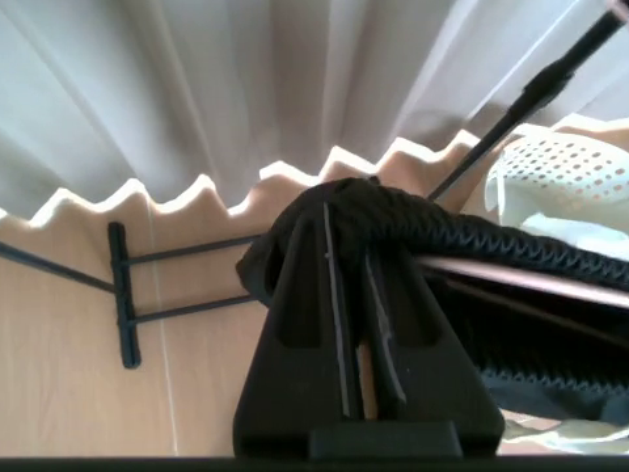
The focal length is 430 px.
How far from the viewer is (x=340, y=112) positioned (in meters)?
1.114

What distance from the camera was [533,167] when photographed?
1240 millimetres

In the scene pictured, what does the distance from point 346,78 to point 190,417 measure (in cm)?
93.8

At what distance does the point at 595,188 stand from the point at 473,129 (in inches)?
14.47

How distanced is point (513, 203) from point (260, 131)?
80.9 cm

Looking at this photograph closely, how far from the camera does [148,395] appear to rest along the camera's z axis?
1.128 meters

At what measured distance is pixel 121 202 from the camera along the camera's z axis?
1294 millimetres

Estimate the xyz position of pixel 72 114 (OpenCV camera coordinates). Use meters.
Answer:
(-0.516, -0.258, 0.903)

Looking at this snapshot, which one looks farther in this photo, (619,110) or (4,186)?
(619,110)

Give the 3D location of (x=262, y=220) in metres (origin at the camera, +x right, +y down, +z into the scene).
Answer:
(-0.159, -0.045, 1.307)

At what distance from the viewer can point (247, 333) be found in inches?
47.43

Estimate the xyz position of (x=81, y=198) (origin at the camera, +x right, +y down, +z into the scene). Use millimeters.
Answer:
(-685, -110, 1248)

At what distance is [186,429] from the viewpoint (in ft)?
3.627

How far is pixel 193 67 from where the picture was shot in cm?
73.8

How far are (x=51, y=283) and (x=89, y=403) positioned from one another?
36.0 centimetres

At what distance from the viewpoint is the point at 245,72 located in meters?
0.869

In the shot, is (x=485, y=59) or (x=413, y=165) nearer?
(x=485, y=59)

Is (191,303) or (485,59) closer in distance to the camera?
(485,59)

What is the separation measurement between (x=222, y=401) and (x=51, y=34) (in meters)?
0.911

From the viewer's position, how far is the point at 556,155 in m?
1.169

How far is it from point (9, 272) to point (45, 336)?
0.231 meters
